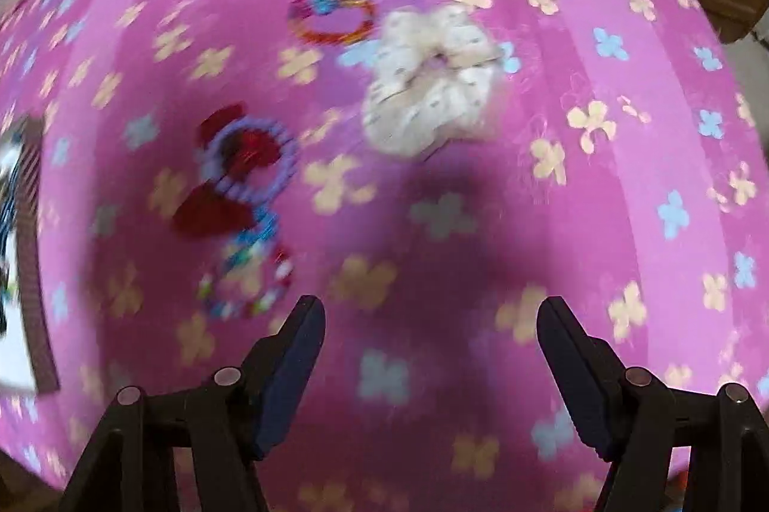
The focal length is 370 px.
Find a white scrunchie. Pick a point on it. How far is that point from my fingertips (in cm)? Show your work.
Where the fingertips would meet: at (425, 309), depth ≈ 12.9 cm
White scrunchie: at (433, 82), depth ≈ 24.1 cm
Ahead = object depth - fingertip depth = 24.1 - 12.9 = 11.2 cm
Right of the fingertips ≈ 0.6 cm
Down from the fingertips ≈ -12.2 cm
Total distance = sqrt(ahead^2 + right^2 + down^2) = sqrt(11.2^2 + 0.6^2 + (-12.2)^2) = 16.6 cm
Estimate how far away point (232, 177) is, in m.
0.262
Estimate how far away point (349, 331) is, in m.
0.246
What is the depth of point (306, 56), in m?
0.281
